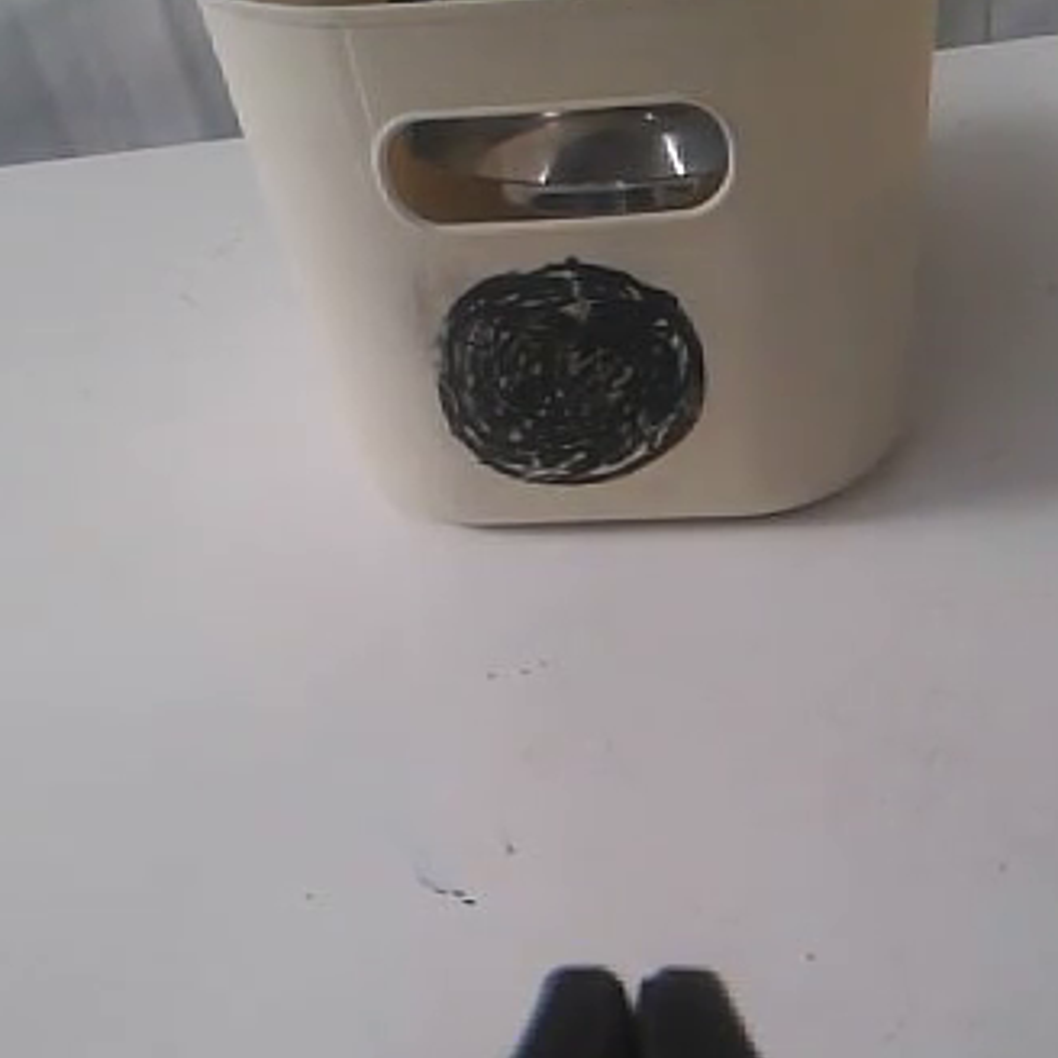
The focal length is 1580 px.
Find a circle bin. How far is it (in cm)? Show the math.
Pixel: (598, 230)
Endpoints: (288, 241), (917, 241)
Size in pixels = 917 - 288 = 629 px
Physical size ~ 15.4 cm
Distance = focal length * physical size / size in pixels = 1580 * 15.4 / 629 = 38.7 cm
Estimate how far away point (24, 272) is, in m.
0.605
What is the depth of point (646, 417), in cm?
39.8
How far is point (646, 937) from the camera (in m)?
0.316
